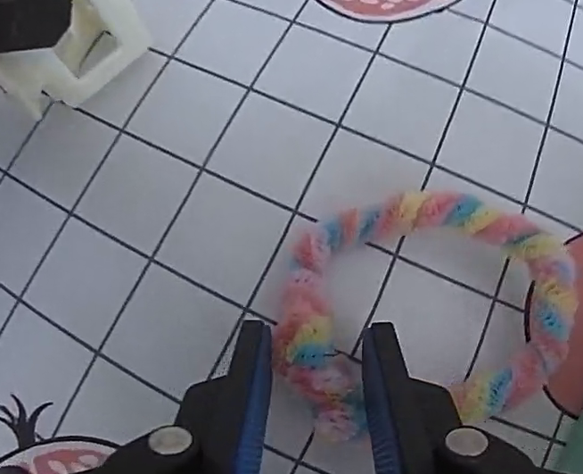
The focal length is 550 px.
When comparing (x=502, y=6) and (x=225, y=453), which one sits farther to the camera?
(x=502, y=6)

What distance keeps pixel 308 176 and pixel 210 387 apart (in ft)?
0.24

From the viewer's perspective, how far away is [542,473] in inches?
2.91

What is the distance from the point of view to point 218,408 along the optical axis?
0.09 metres

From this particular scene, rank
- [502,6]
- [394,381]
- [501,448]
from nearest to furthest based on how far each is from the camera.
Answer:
[501,448] → [394,381] → [502,6]

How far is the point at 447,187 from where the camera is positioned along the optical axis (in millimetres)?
149

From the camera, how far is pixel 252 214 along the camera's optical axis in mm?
148

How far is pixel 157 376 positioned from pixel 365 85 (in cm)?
10.2

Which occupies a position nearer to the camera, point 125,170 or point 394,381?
point 394,381

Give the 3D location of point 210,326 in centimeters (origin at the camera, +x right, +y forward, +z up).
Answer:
(-2.1, 13.9, -2.3)

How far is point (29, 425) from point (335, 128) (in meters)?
0.12

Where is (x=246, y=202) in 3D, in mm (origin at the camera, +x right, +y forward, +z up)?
(-12, 149, 9)

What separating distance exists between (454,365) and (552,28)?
0.12 meters

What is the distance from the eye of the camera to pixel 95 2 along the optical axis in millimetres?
136

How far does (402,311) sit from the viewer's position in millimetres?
138

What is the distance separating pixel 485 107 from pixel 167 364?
0.386ft

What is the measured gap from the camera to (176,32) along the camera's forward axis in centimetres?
16.9

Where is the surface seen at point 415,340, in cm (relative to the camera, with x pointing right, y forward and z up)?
(3.1, 13.6, -2.7)

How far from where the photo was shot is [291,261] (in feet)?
0.47

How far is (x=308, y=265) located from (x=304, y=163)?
1.27 inches

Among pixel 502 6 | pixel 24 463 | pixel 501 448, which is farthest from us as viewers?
pixel 502 6

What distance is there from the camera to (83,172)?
15.4 centimetres

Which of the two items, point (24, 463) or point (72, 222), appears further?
point (72, 222)
